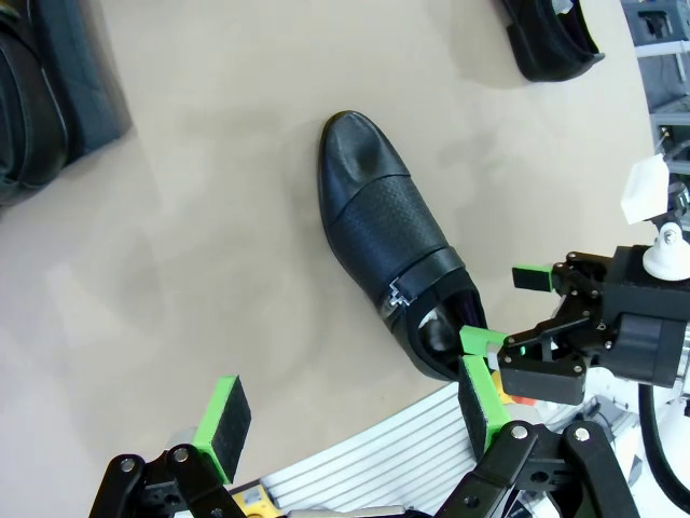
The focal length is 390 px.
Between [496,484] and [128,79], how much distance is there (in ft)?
1.191

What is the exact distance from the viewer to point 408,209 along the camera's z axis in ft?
1.074

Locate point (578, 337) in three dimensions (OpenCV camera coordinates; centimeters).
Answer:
(15.4, 4.8, 22.6)

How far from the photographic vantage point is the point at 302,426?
0.405 m

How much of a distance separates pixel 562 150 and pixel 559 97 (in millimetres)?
70

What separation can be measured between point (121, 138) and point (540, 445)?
349mm

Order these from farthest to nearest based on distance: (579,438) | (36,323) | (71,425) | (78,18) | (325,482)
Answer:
(325,482)
(71,425)
(36,323)
(78,18)
(579,438)

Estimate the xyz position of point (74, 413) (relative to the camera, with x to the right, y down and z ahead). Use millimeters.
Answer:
(-283, 154, 317)

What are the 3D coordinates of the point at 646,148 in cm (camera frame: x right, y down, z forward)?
(50.8, -19.9, 50.4)

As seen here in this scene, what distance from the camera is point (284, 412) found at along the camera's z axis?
0.394 m

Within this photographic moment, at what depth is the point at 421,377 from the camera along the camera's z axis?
441 millimetres

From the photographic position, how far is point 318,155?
0.343 m

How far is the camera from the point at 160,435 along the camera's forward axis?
35.4 cm

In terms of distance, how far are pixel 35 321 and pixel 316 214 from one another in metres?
0.296

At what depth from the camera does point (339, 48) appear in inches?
12.82

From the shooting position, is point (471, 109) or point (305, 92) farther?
point (471, 109)

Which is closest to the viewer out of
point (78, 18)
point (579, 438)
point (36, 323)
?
point (579, 438)

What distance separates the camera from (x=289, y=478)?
0.583 meters

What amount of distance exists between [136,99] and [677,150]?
7.683ft

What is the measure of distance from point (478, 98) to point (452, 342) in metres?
0.259

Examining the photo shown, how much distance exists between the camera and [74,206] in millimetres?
282

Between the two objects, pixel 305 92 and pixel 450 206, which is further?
pixel 450 206

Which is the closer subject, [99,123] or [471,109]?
[99,123]
